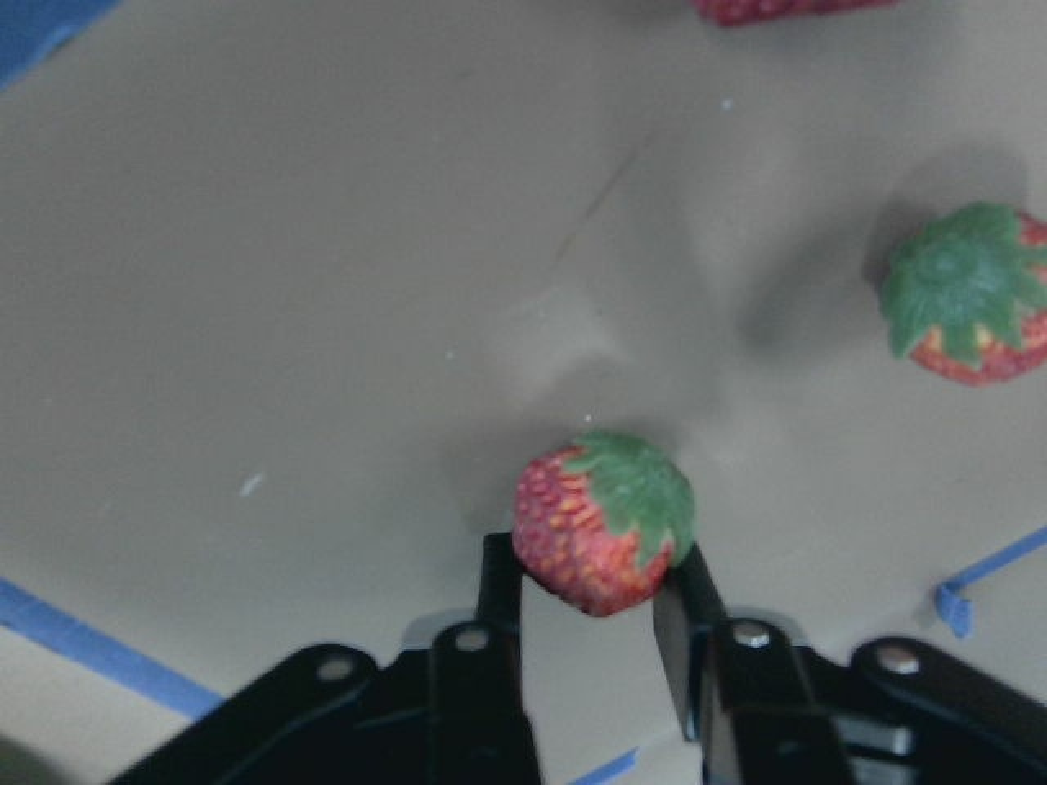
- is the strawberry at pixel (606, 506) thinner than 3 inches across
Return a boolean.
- true
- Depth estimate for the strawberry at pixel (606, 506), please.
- about 13.0 centimetres
